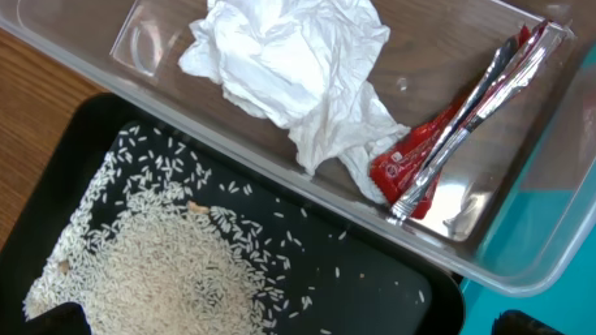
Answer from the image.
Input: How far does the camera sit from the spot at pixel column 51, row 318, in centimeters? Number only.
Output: 8.1
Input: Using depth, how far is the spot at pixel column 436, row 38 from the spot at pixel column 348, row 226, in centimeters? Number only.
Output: 14.2
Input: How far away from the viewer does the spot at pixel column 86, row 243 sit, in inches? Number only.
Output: 12.0
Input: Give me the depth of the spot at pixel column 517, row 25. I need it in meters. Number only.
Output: 0.286
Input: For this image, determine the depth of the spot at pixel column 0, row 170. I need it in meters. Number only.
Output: 0.323
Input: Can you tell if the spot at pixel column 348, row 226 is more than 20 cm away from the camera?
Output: yes
